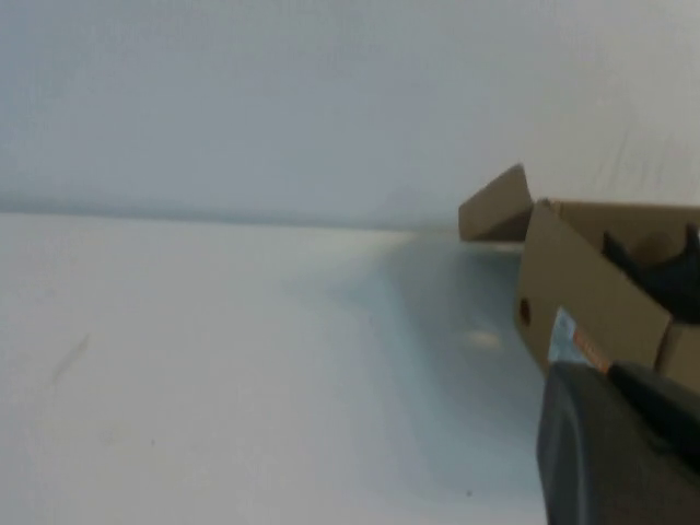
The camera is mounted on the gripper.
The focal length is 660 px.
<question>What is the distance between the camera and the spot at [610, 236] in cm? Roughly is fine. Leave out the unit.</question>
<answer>53</answer>
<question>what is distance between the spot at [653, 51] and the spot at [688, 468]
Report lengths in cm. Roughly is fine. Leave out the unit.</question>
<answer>76</answer>
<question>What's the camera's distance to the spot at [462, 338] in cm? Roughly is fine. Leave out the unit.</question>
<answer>58</answer>
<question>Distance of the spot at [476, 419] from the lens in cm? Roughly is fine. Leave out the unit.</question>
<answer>48</answer>
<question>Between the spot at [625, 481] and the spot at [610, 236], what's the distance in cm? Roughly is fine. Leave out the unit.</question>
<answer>50</answer>
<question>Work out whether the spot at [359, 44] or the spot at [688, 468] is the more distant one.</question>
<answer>spot at [359, 44]</answer>
